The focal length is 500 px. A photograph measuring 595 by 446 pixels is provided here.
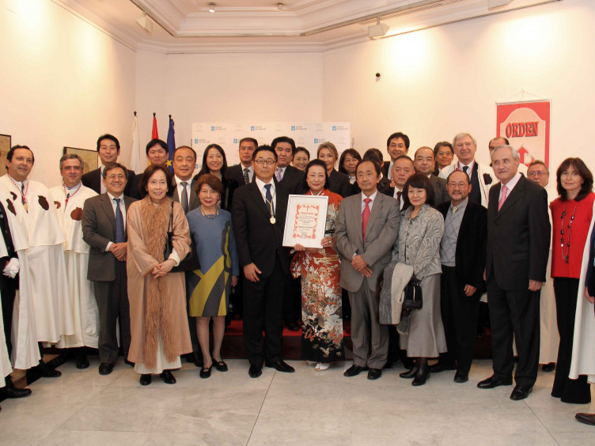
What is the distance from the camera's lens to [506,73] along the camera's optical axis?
6.70 metres

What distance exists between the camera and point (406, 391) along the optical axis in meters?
4.01

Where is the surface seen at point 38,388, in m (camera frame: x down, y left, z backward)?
(1.36, 2.12, -4.07)

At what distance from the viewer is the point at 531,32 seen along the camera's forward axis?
21.1ft

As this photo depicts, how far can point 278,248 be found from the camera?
4277 mm

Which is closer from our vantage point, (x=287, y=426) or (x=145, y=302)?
(x=287, y=426)

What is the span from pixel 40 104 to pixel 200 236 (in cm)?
301

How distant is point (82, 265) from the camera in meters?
4.54

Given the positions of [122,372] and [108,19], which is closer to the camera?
[122,372]

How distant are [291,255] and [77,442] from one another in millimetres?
2184

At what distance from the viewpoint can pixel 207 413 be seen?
11.7 feet

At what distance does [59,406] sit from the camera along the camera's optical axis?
370 cm

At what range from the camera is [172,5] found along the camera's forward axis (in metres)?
7.43

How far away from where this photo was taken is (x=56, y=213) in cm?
428

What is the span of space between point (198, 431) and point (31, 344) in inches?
64.4

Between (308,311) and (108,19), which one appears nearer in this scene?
(308,311)

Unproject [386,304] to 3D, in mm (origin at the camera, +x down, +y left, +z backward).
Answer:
(660, -724, -4039)

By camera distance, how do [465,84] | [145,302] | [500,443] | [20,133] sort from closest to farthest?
[500,443] < [145,302] < [20,133] < [465,84]

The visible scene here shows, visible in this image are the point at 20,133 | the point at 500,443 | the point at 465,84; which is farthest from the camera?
the point at 465,84

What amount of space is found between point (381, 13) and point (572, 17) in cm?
243

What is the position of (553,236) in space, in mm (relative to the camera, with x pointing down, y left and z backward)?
(107, -1972, -3826)

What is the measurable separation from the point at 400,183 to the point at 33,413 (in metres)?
3.52

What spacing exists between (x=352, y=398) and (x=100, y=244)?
247 cm
